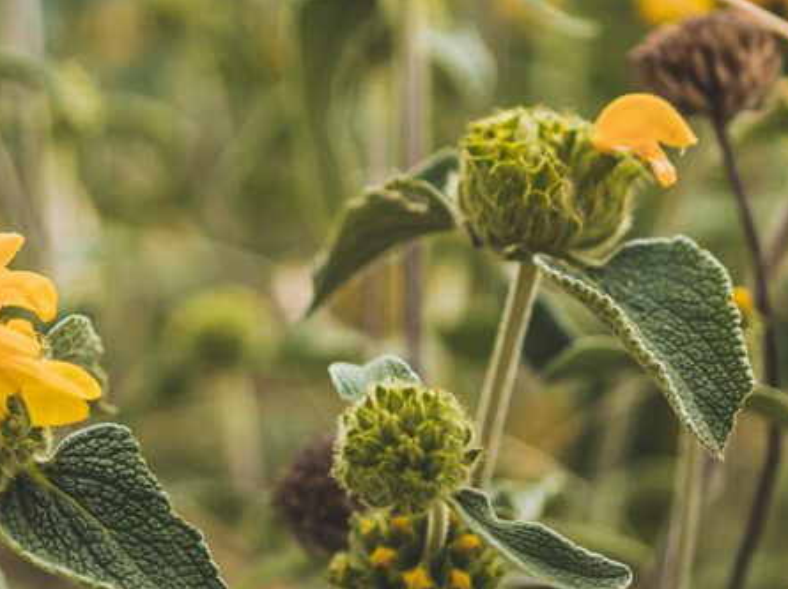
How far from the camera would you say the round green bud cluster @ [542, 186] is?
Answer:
The distance from the camera to the round green bud cluster @ [542, 186] is 40.1 centimetres.
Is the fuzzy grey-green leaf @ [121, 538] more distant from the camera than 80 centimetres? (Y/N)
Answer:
N
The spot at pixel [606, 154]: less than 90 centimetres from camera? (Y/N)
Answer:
Y
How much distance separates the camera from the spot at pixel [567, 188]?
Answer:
The spot at pixel [567, 188] is at a depth of 40.2 centimetres.
